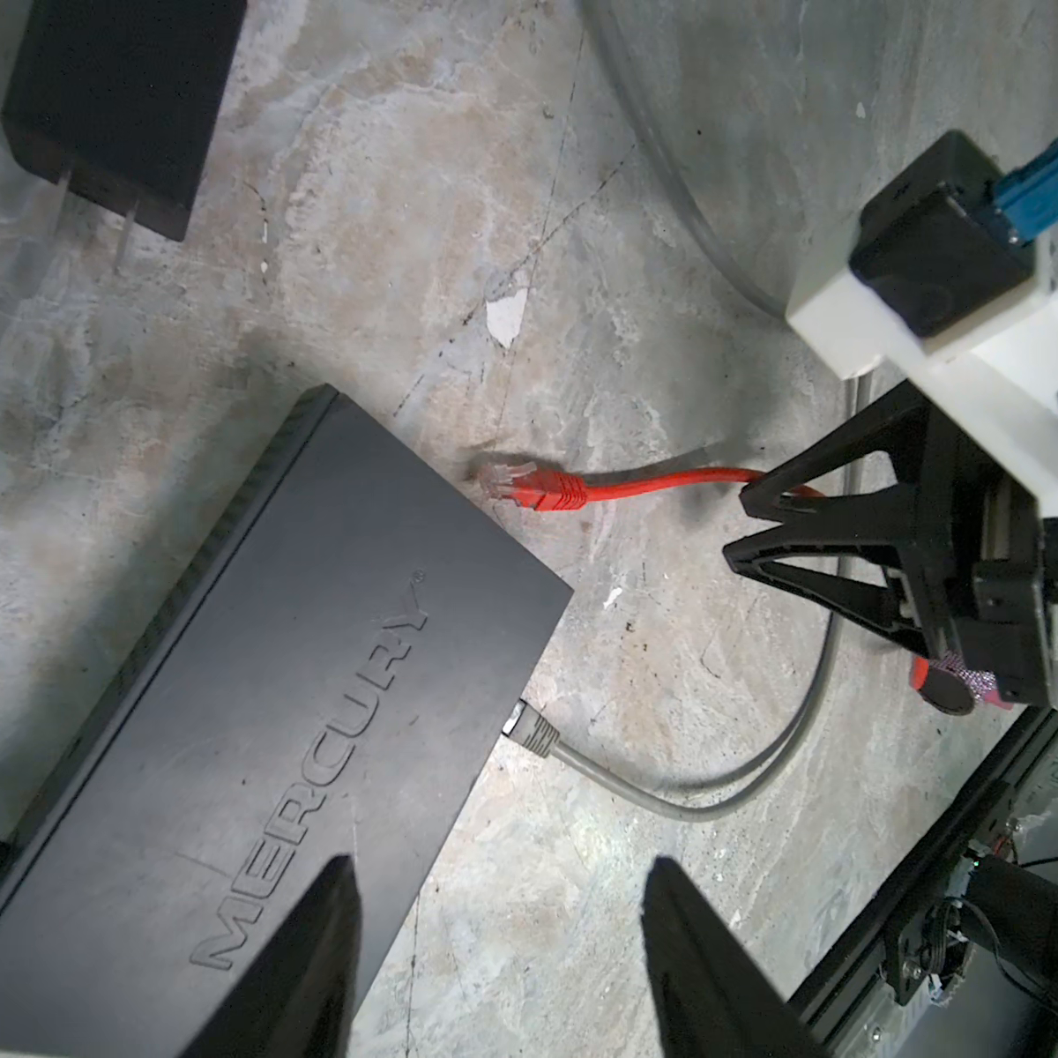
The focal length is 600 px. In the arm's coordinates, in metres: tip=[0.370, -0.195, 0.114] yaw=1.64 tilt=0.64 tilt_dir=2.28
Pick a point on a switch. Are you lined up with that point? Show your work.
Switch: at (263, 733)
Where the gripper would land if it went straight down: (340, 714)
Error right in the picture ≈ -0.020 m
Error up in the picture ≈ -0.001 m
Picture right, in the arm's axes = (cos(yaw), sin(yaw)) = (cos(1.64), sin(1.64)) = (-0.069, 0.998)
Picture up, in the arm's axes = (-sin(yaw), cos(yaw)) = (-0.998, -0.069)
Move = error right × picture right + error up × picture up = -0.020 × (-0.069, 0.998) + (-0.001) × (-0.998, -0.069) = (0.002, -0.020) m
Goal = tip + move = (0.370, -0.195) + (0.002, -0.020) = (0.372, -0.215) m
Length of the move = √(0.002² + (-0.020)²) = 0.02010 m
Lined up (within 0.02 m)? 0.02010 ≥ 0.02, so no
